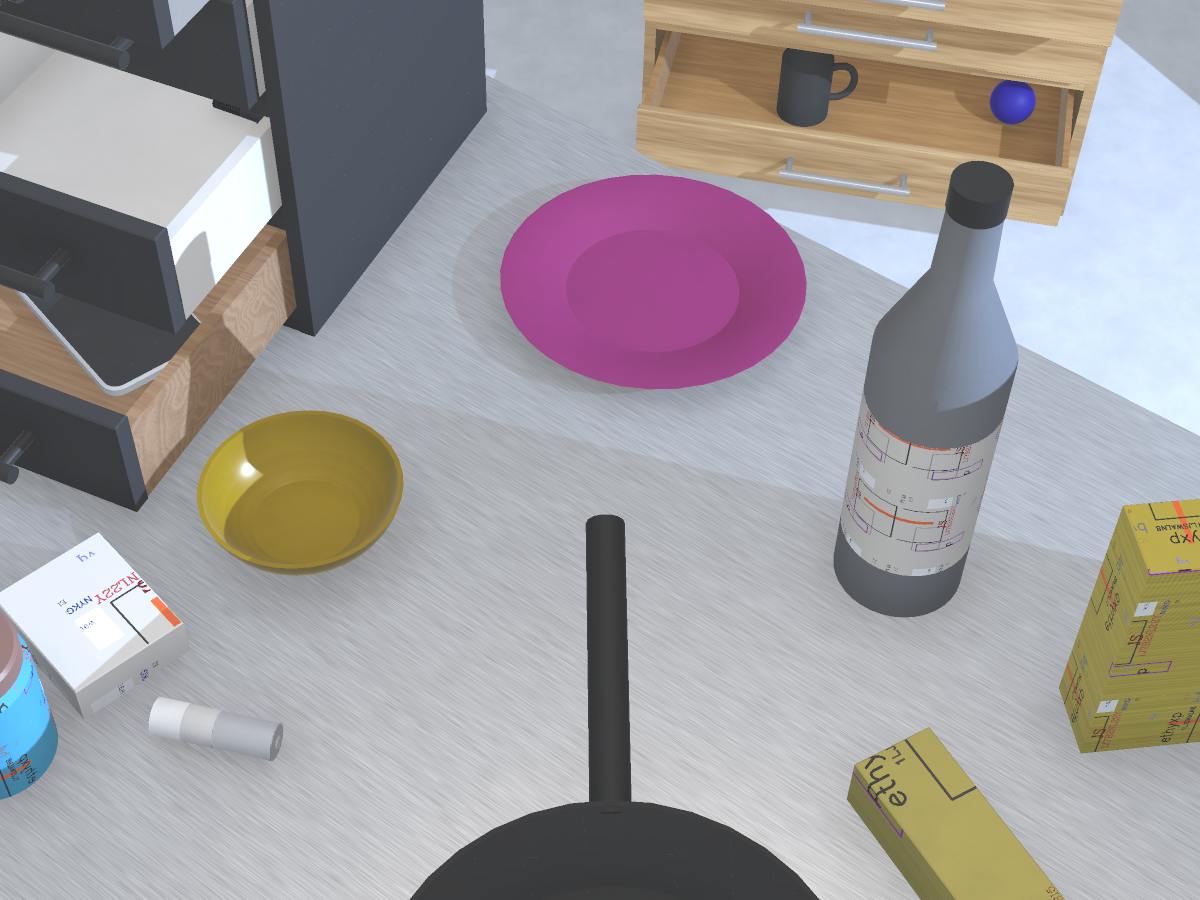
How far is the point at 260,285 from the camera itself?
1.204 metres

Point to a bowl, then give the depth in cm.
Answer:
(300, 492), 117.0 cm

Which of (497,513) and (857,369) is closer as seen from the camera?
(497,513)

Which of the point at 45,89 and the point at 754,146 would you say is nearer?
the point at 45,89

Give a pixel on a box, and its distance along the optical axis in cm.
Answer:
(93, 624), 107.5 cm

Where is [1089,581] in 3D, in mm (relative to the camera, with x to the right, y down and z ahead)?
(289, 78, 1141)

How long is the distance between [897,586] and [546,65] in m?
1.914

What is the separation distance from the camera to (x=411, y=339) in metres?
1.261

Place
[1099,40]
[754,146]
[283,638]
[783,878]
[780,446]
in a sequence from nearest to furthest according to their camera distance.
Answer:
[783,878], [283,638], [780,446], [1099,40], [754,146]

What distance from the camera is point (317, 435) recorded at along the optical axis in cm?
117.5

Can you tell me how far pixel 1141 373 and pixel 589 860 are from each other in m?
1.682

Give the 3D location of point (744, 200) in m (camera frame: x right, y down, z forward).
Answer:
(0.100, -0.172, 1.331)

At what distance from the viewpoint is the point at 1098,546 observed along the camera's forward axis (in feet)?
3.801

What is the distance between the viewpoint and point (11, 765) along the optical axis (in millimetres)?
1010

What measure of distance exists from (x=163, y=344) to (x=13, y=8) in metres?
0.223

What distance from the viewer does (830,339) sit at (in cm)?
126.7

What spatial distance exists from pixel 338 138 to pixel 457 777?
409 millimetres

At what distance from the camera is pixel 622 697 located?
1019 mm

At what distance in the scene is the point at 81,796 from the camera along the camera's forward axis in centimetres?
103.5
